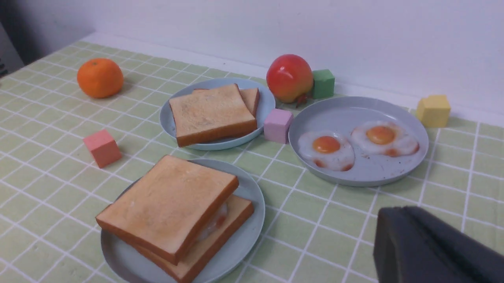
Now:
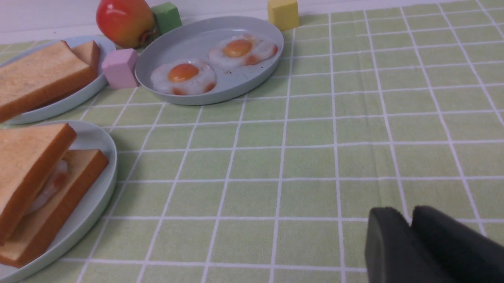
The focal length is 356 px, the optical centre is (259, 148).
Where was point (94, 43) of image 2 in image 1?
[258, 91]
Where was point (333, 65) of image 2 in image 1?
[471, 185]
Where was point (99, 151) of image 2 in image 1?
[251, 203]
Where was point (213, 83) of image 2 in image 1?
[351, 164]
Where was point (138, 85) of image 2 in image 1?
[286, 143]
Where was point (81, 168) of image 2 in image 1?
[235, 214]
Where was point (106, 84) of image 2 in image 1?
[261, 133]
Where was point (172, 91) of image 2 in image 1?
[314, 161]
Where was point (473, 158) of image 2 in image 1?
out of view
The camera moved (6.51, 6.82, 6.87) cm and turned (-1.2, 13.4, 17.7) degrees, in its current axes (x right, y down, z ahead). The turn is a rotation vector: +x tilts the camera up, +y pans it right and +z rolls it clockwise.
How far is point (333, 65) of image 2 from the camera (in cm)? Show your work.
In image 1: (471, 185)
Lens distortion: small
Corrected for the turn = (471, 185) rotated by (1.2, -13.4, -17.7) degrees = (371, 127)
Disparity in y = 127 - 65 = 62 px
Pixels from centre = 127 - 148 = -21 px
Depth = (focal length * move down - pixels from centre * move ahead) / disparity = (356 * 6.82 - (-21) * 6.87) / 62 = (2427.92 - (-144.27)) / 62 = 2572.19 / 62 = 41.5 cm
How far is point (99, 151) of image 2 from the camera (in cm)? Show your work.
In image 1: (251, 203)
Lens distortion: small
Corrected for the turn = (251, 203) rotated by (1.2, -13.4, -17.7) degrees = (184, 210)
Disparity in x = 184 - 99 = 85 px
Pixels from centre = 184 - 259 = -75 px
Depth = (focal length * move right - pixels from centre * move ahead) / disparity = (356 * 6.51 - (-75) * 6.87) / 85 = (2317.56 - (-515.25)) / 85 = 2832.81 / 85 = 33.3 cm
